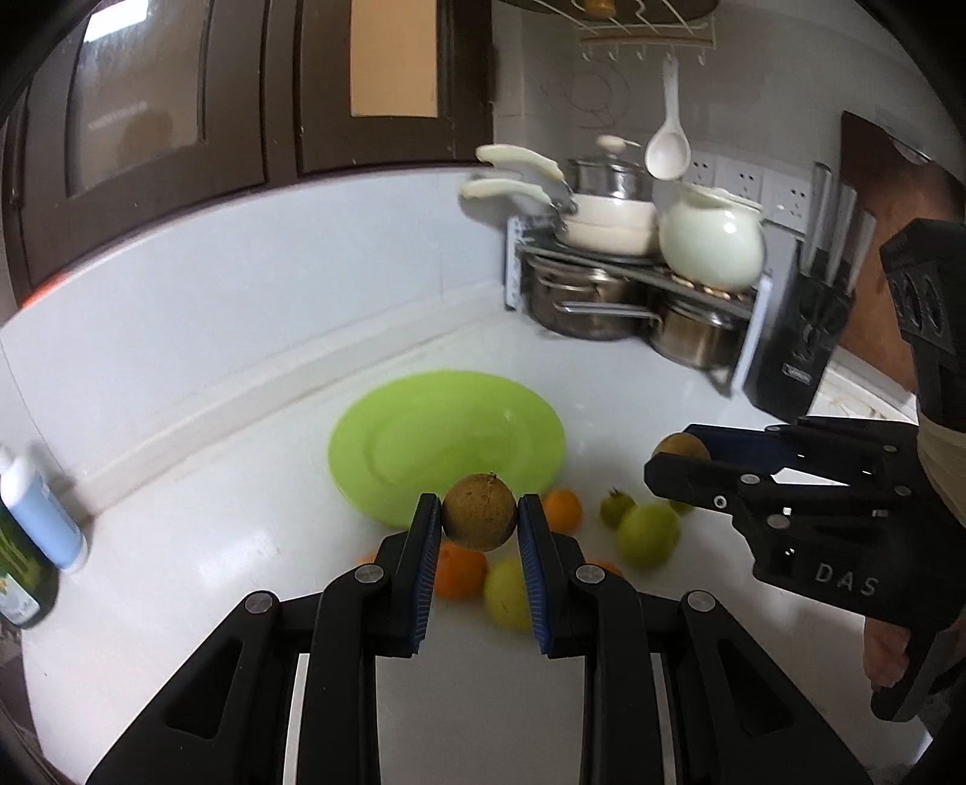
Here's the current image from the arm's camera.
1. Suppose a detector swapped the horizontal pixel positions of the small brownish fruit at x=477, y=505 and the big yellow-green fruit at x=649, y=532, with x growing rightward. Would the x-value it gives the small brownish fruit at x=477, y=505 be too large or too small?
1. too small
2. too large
2
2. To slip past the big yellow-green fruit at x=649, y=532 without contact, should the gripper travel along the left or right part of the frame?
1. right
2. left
2
